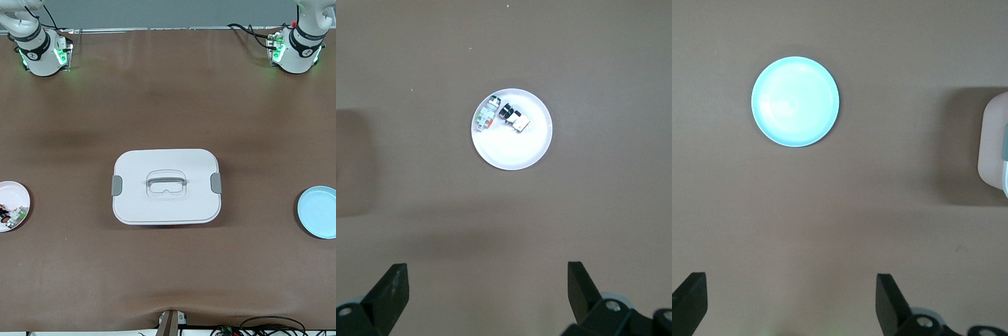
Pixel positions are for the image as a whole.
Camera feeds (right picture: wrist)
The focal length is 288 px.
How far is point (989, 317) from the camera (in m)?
0.690
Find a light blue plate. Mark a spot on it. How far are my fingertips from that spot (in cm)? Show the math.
Where the fingertips would meet: at (791, 289), depth ≈ 16.4 cm
Light blue plate: at (796, 101), depth ≈ 61.8 cm
Ahead = object depth - fingertip depth = 61.8 - 16.4 = 45.4 cm
Right of the fingertips ≈ -1.8 cm
Down from the fingertips ≈ -23.3 cm
Total distance = √(ahead² + right² + down²) = √(45.4² + (-1.8)² + (-23.3)²) = 51.1 cm
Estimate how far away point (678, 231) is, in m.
0.678
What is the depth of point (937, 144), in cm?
62.7
